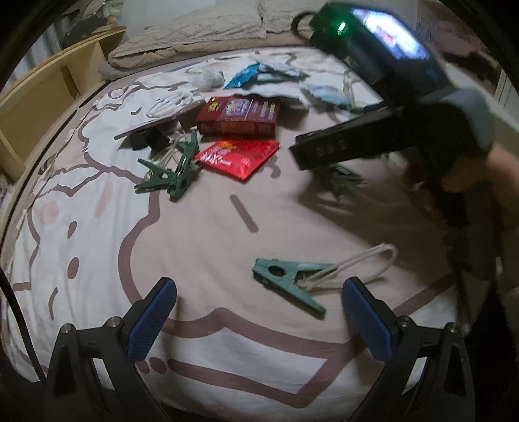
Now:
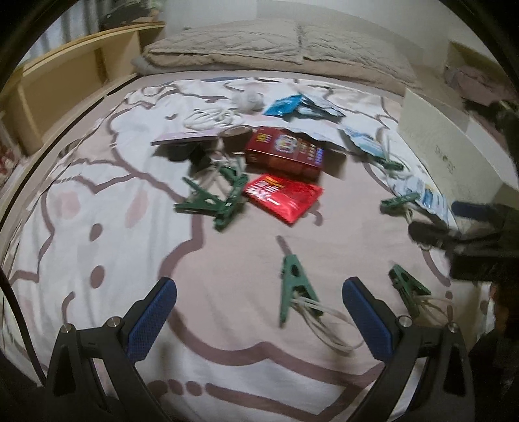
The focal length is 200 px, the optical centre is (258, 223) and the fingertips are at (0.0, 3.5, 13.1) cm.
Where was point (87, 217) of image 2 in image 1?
[65, 218]
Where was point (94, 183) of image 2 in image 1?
[70, 187]
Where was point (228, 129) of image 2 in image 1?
[184, 107]
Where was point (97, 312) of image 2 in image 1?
[74, 300]
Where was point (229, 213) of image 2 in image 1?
[180, 182]
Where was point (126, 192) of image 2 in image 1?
[96, 188]
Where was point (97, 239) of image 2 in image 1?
[72, 235]
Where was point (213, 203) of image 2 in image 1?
[167, 176]
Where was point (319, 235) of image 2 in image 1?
[276, 187]
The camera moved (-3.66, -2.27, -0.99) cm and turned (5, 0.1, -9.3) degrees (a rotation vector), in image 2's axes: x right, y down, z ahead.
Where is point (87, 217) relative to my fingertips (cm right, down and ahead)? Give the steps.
In image 1: (65, 218)
Lens distortion: too large to triangulate
Depth: about 17.0 cm
Right of the camera: about -19.9 cm
Down from the camera: about -0.7 cm
Offset = (right, down, depth) - fingertips = (-19.9, -0.7, 17.0) - (0.0, 3.5, 13.1) = (-19.9, -4.2, 3.9) cm
Would closing now pinch that exact spot? no
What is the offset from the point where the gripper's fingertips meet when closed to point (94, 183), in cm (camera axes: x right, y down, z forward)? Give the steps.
In image 1: (70, 187)
Lens distortion: too large to triangulate
Depth: about 20.4 cm
Right of the camera: about -22.6 cm
Down from the camera: about -5.5 cm
Offset = (right, down, depth) - fingertips = (-22.6, -5.5, 20.4) - (0.0, 3.5, 13.1) = (-22.6, -9.0, 7.3) cm
Would closing now pinch that exact spot? no
